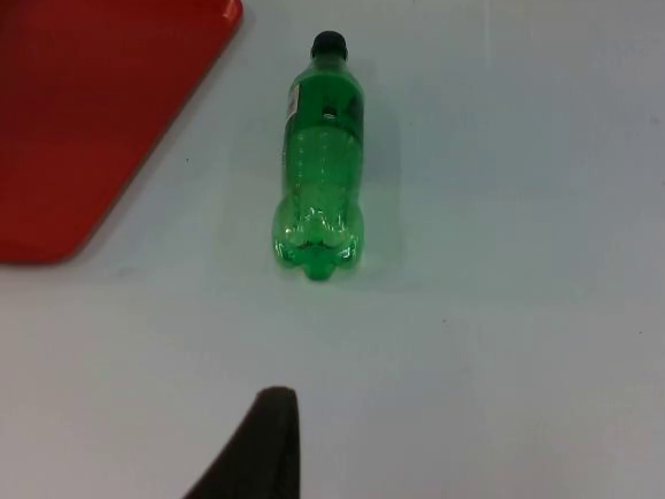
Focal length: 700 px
[request] What does the bottle measure across?
[reply] 56 millimetres.
[request] Which is the far one, the bottle or the black cap?
[reply] The black cap.
[request] Find the distance between the red tray and the camera.
[reply] 655 millimetres.
